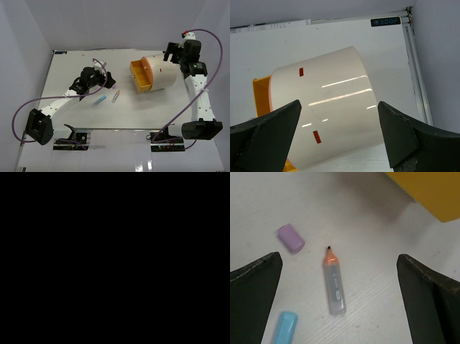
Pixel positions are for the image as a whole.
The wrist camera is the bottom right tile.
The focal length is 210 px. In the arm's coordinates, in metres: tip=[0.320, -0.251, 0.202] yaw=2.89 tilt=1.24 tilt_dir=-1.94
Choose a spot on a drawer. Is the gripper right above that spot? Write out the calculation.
Drawer: pixel (431, 184)
Spot straight below the gripper: (302, 284)
Error right in the picture ≈ 0.129 m
Error up in the picture ≈ 0.112 m
Picture right, in the arm's axes = (cos(yaw), sin(yaw)) = (cos(2.89), sin(2.89)) = (-0.969, 0.249)
Picture up, in the arm's axes = (-sin(yaw), cos(yaw)) = (-0.249, -0.969)
Move = error right × picture right + error up × picture up = 0.129 × (-0.969, 0.249) + 0.112 × (-0.249, -0.969) = (-0.153, -0.076) m
Goal = tip + move = (0.320, -0.251) + (-0.153, -0.076) = (0.167, -0.327) m
Length of the move = √((-0.153)² + (-0.076)²) = 0.171 m
Lined up (within 0.02 m)? 0.171 ≥ 0.02, so no
